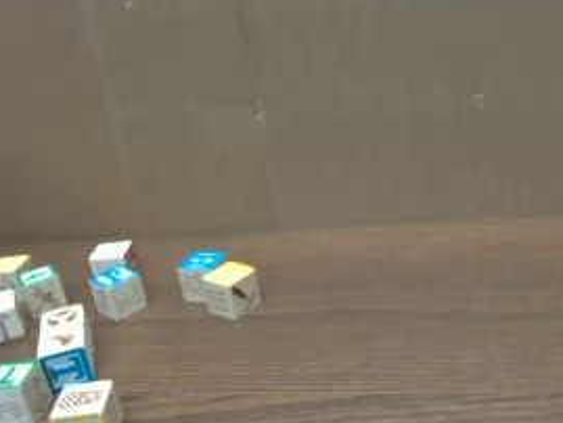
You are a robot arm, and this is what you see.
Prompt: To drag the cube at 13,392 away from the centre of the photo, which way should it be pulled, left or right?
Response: left

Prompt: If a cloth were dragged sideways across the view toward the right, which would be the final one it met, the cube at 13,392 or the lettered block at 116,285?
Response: the lettered block

